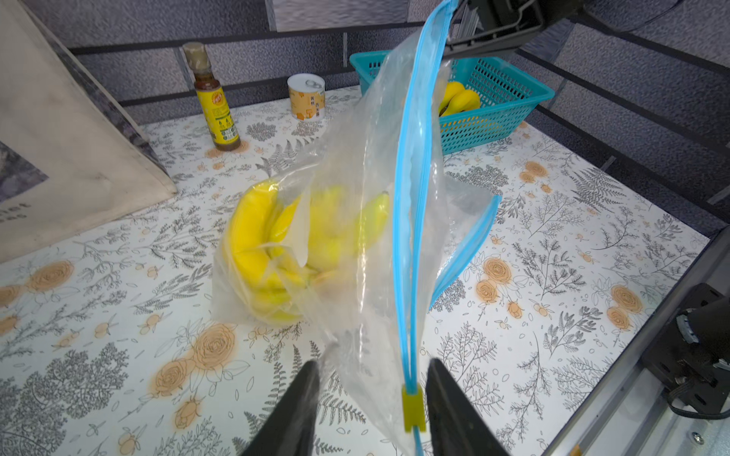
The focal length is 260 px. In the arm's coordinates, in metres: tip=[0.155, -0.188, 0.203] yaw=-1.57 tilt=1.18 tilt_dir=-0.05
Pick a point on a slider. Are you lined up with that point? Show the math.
Slider: at (414, 408)
Spot straight below the gripper: (348, 424)
Gap right in the picture: about 0.014 m
Gap up in the picture: about -0.012 m, ignoring height (the point only appears above the landing spot because of the viewpoint)
Picture right, in the arm's axes = (cos(yaw), sin(yaw)) = (cos(-1.57), sin(-1.57)) = (0.001, -1.000)
Picture up, in the arm's axes = (-sin(yaw), cos(yaw)) = (1.000, 0.001)
Move = gap right * picture right + gap up * picture up = 0.014 * (0.001, -1.000) + (-0.012) * (1.000, 0.001) = (-0.012, -0.014) m
New position = tip + move = (0.155, -0.188) + (-0.012, -0.014) = (0.143, -0.202) m
Length of the move = sqrt((-0.012)^2 + (-0.014)^2) = 0.018 m
Lined up (within 0.02 m)? 0.018 < 0.02, so yes
